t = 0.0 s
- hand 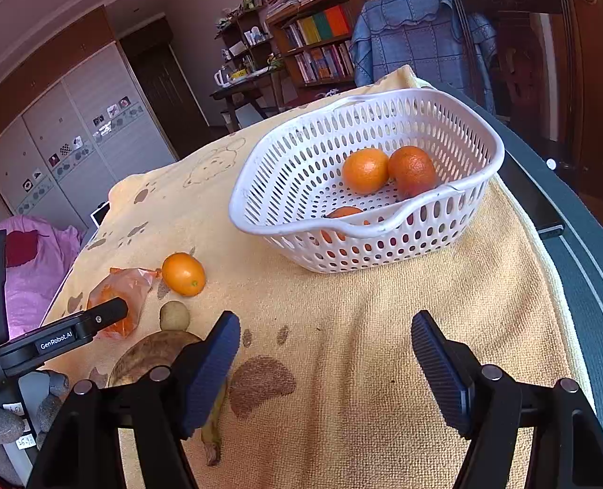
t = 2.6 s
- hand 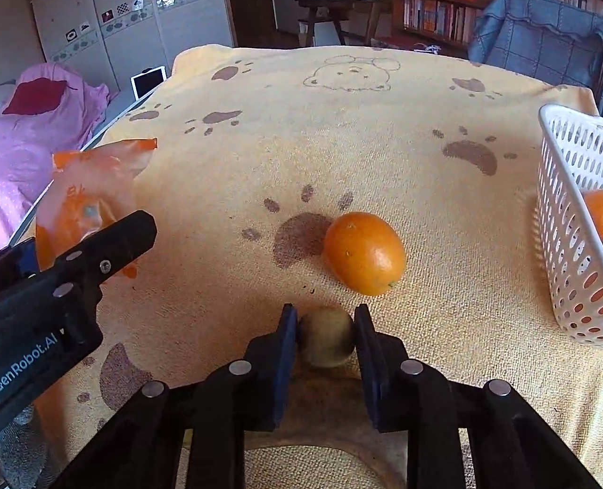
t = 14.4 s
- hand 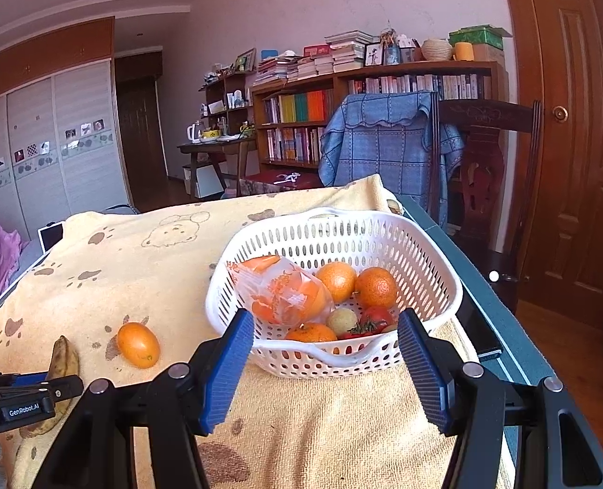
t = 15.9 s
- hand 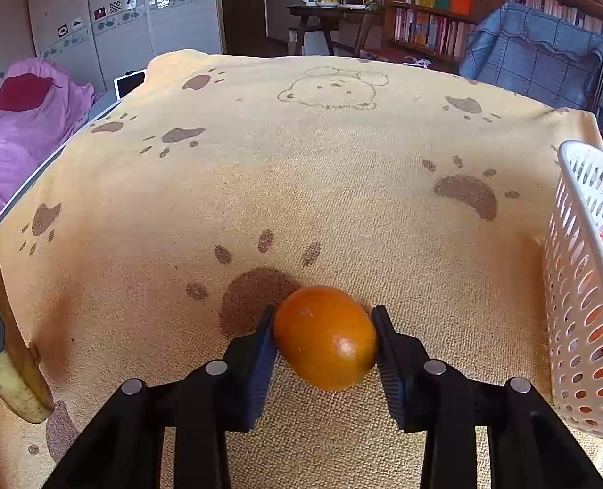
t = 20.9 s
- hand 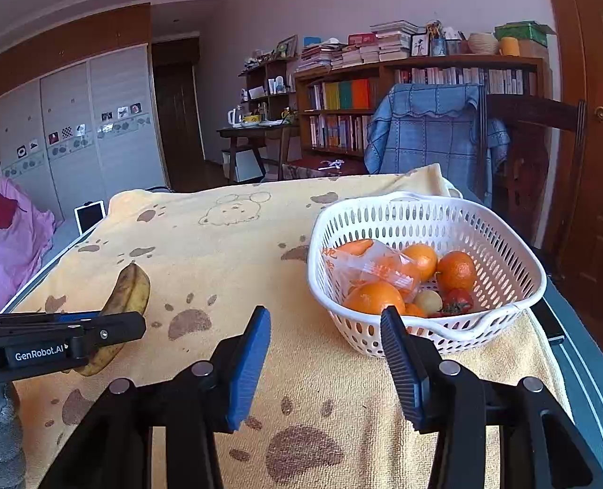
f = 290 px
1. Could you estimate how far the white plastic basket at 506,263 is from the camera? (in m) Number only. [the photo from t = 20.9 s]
0.194
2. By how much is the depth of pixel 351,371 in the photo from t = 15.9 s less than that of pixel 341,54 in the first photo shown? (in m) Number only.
1.343
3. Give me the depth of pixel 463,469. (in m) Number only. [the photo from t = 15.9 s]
0.038
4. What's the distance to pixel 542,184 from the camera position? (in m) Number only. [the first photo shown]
0.182
